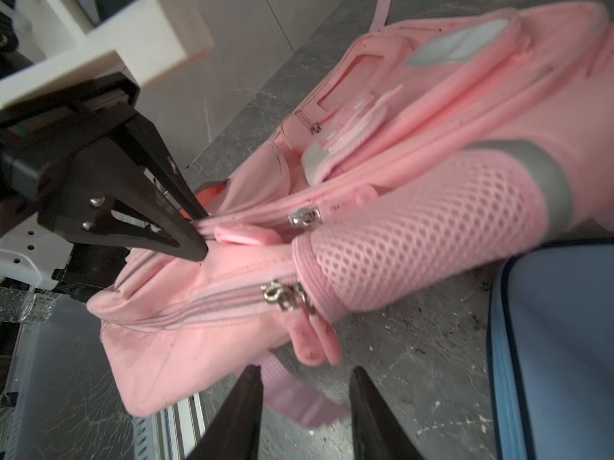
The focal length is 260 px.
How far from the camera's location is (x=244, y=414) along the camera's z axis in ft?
0.231

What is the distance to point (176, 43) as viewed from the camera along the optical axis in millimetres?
102

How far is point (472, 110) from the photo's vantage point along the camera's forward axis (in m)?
0.121

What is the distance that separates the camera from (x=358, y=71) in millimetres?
301

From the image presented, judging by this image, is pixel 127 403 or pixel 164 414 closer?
pixel 127 403

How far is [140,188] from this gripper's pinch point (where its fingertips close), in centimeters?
11.9

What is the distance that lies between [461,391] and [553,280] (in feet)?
0.348

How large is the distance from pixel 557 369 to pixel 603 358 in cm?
2.4

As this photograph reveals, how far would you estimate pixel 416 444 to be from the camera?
0.212 m

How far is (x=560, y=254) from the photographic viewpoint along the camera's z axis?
0.585 feet

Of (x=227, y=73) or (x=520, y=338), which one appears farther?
(x=227, y=73)

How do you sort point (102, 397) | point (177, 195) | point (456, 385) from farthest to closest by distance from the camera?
point (102, 397)
point (456, 385)
point (177, 195)

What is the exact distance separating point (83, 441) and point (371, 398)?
57.6 centimetres

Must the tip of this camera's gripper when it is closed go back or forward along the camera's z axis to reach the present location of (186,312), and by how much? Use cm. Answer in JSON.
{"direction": "forward", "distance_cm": 6.3}

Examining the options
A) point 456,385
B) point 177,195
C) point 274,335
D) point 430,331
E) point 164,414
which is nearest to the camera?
point 274,335

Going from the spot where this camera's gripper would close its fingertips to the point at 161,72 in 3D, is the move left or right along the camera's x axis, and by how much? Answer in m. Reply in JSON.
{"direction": "left", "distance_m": 0.060}

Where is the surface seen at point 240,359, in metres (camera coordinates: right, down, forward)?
(-0.037, 0.067, 0.143)

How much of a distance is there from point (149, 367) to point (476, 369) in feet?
0.802

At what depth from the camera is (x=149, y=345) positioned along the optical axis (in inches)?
6.77

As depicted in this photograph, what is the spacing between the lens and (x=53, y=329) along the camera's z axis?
24.32 inches

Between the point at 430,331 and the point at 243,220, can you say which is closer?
the point at 243,220

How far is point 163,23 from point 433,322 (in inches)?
10.59

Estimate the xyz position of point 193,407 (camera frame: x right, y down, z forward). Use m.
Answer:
(-0.146, 0.215, 0.334)

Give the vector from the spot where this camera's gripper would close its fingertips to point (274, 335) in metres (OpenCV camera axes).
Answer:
(-0.016, 0.003, 0.043)

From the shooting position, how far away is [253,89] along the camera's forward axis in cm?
62.8

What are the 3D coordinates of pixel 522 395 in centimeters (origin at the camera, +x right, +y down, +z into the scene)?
(14.0, 10.1, 16.8)

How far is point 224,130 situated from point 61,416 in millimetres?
597
